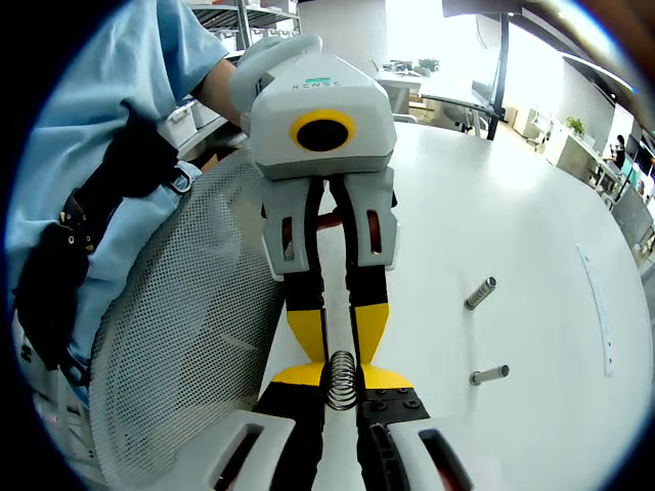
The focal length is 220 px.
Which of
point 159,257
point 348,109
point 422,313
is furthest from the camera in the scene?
point 422,313

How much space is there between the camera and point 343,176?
0.415ft

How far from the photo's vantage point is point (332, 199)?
0.359 meters

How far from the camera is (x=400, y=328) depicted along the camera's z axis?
227 mm

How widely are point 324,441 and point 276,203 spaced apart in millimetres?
219

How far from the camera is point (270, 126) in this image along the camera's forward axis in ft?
0.252

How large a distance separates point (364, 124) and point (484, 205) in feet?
1.214

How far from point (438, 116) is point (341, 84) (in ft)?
9.976

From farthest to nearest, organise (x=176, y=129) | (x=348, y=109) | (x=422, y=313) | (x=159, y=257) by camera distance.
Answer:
1. (x=176, y=129)
2. (x=422, y=313)
3. (x=159, y=257)
4. (x=348, y=109)

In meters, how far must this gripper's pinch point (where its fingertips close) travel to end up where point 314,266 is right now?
0.062

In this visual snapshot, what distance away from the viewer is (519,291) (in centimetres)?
23.0

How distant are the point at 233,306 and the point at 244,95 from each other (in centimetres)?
22.6

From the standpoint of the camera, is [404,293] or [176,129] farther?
[176,129]

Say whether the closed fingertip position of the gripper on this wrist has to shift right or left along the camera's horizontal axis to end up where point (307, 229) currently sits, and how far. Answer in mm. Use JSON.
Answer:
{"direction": "left", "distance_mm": 22}

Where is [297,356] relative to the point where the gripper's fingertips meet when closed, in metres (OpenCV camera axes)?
(-0.047, 0.040, 0.092)

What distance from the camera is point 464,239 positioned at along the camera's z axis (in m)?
0.289

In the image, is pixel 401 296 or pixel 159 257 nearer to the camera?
pixel 159 257

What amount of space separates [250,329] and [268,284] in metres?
0.068

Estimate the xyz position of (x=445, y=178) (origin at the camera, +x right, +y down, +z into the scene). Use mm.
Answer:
(221, -170, 381)

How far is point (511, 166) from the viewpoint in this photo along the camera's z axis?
423mm

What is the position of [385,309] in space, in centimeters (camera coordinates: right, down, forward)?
(2.8, 2.8, 12.3)

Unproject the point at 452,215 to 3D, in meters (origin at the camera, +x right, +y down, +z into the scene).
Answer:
(0.192, -0.078, 0.320)

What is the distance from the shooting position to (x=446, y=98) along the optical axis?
52.1 centimetres

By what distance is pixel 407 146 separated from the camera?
0.466m

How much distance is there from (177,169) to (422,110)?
399.3cm

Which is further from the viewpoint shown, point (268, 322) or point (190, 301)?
point (268, 322)

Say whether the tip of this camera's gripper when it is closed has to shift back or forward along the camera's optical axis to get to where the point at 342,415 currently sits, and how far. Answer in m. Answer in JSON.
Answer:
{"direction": "forward", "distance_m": 0.053}
